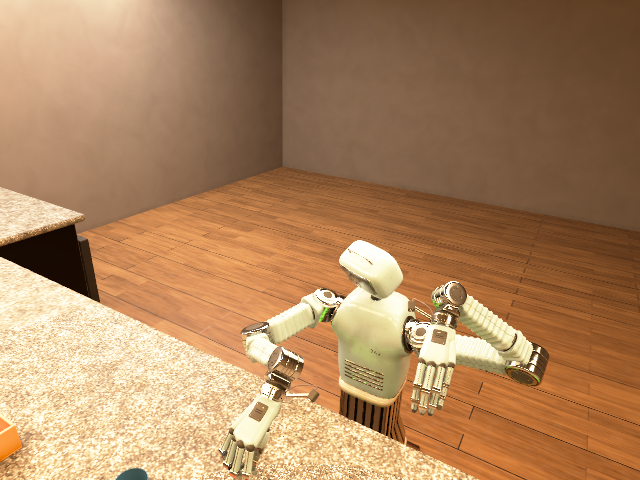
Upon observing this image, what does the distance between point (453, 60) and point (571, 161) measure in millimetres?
2130

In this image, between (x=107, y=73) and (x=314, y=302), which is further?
(x=107, y=73)

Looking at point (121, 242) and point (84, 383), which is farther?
point (121, 242)

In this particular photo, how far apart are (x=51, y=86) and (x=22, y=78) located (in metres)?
0.276

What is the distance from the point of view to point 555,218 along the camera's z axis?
6.131 metres

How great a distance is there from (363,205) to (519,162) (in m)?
2.280

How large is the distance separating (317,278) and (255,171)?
3.910 meters

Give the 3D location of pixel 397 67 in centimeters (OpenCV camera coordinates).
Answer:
(117.6, -261.8, 666.3)

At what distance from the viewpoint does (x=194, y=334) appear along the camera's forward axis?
11.102ft

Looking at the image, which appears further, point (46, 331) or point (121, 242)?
point (121, 242)

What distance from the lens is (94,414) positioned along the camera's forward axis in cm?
126.7

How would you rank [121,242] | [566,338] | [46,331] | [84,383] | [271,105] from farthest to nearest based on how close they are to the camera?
[271,105] → [121,242] → [566,338] → [46,331] → [84,383]

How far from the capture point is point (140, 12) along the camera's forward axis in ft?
16.870

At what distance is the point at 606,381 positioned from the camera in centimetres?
303.9

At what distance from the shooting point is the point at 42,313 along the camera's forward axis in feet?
5.677

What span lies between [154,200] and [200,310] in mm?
2797

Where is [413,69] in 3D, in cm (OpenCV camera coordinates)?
(139.5, -254.4, 655.2)

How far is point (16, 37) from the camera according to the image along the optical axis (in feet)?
13.521

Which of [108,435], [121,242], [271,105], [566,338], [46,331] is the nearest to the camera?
[108,435]

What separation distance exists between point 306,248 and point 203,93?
9.734 ft

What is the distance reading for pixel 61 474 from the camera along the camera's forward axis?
3.568 feet

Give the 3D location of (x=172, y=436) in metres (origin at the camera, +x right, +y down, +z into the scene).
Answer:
(-0.405, 0.539, 1.204)

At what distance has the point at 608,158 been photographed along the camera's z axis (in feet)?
18.590
